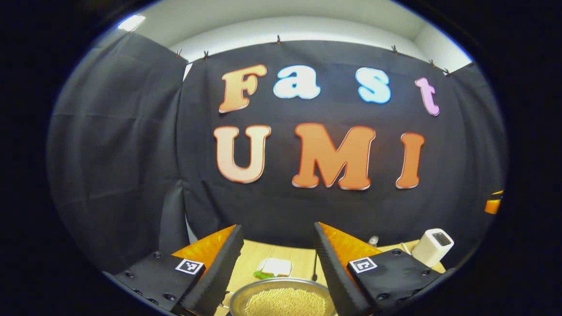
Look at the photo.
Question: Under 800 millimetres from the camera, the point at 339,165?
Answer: yes

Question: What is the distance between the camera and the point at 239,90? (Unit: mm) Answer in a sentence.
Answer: Seen from the camera, the point at 239,90 lies at a depth of 738 millimetres.

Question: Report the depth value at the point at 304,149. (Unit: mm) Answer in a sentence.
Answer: The distance from the camera to the point at 304,149 is 627 millimetres.

